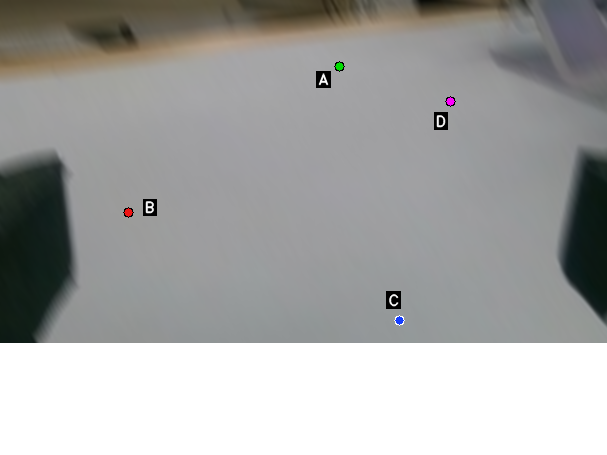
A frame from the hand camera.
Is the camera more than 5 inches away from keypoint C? yes
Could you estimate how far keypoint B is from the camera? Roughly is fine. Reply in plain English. 10 inches from the camera.
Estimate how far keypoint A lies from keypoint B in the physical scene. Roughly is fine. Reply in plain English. My estimate is 10 inches.
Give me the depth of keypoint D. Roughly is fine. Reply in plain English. Its depth is about 15 inches.
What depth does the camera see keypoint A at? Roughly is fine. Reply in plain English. Maybe 17 inches.
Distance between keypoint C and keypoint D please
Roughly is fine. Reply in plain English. 9 inches or so.
